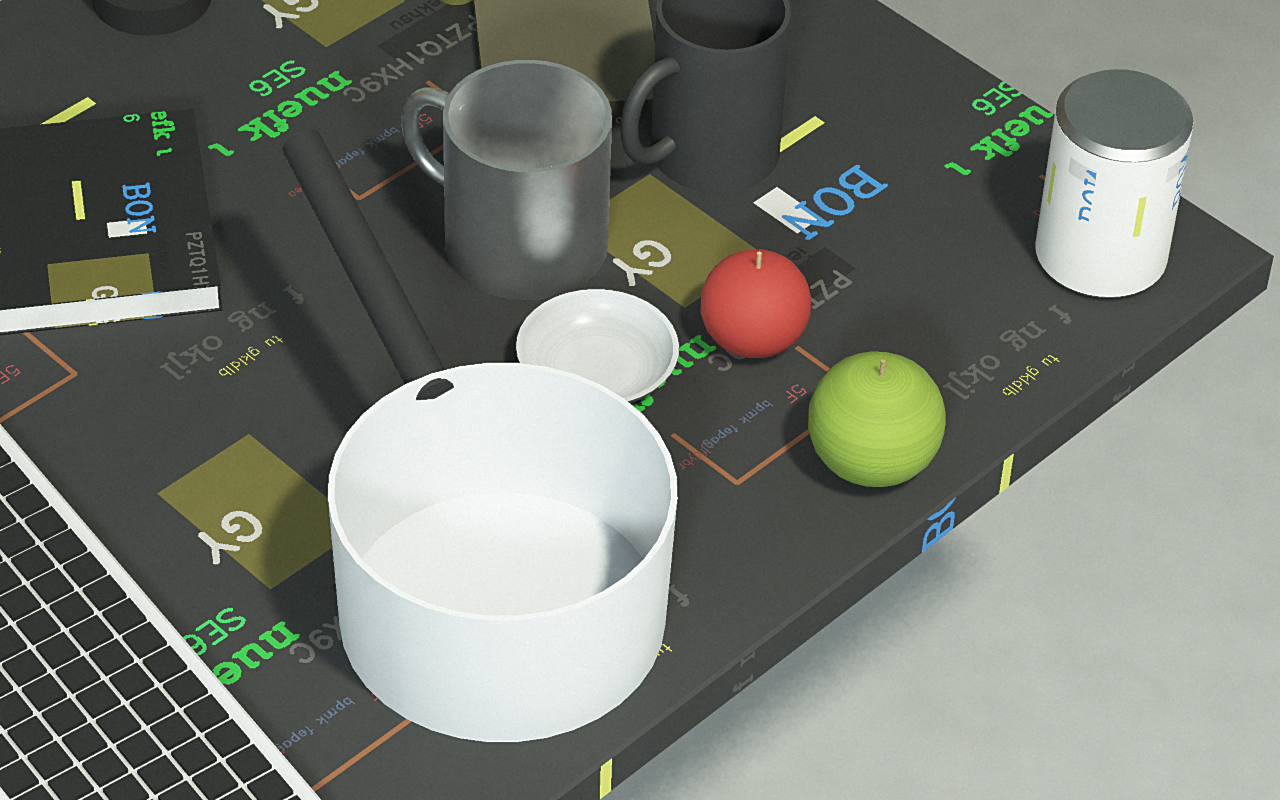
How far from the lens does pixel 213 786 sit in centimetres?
170.3

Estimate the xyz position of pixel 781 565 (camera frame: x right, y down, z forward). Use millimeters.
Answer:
(73, 85, 1833)

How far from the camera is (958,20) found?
3.105 m

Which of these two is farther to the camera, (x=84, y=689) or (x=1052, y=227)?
(x=1052, y=227)

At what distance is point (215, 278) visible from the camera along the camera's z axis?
1.938 meters

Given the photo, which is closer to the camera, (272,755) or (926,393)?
(272,755)

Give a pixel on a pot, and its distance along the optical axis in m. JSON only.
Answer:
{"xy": [489, 522], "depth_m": 1.842}

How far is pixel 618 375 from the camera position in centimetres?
191.8

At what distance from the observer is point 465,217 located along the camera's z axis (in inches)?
76.21

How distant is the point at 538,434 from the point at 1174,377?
109.5cm

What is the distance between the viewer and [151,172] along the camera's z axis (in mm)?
1995

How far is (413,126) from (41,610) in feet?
1.214

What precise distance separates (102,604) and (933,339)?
1.577 ft

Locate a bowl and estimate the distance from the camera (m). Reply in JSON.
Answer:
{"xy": [602, 340], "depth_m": 1.936}

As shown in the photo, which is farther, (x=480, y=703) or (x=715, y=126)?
(x=715, y=126)

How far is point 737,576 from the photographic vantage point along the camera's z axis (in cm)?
182.7

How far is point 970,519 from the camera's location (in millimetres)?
2700

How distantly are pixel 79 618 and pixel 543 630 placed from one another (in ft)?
0.814

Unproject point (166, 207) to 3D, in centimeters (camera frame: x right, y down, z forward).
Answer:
(-26.2, -10.7, 197.6)
